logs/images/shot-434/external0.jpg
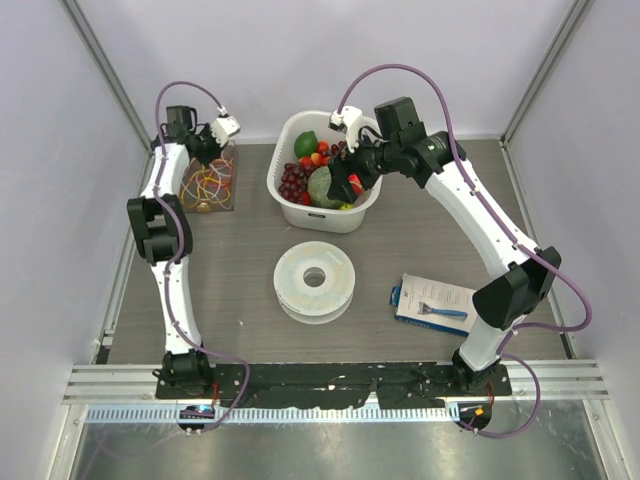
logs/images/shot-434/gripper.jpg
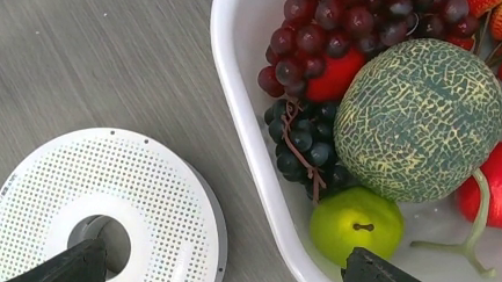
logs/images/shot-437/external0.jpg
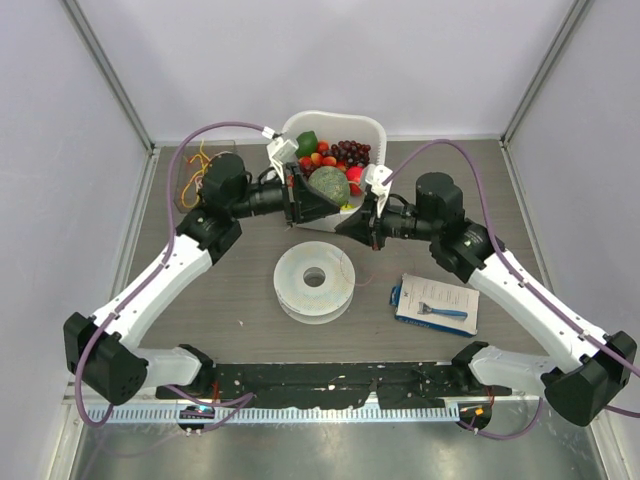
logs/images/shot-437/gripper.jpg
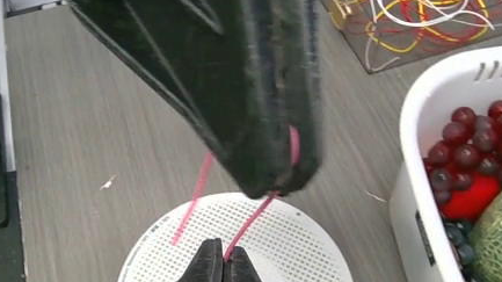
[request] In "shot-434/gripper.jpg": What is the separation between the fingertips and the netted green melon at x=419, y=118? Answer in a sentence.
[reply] The netted green melon at x=419, y=118 sits 20.4 centimetres from the gripper's fingertips.
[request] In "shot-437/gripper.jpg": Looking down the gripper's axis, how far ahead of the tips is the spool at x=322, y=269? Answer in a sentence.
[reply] Projected onto the approach axis, the distance from the fingertips to the spool at x=322, y=269 comes to 11.8 centimetres.
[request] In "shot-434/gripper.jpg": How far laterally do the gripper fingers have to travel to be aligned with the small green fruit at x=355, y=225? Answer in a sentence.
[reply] The off-center distance of the small green fruit at x=355, y=225 from the gripper centerline is 8.9 centimetres to the right.
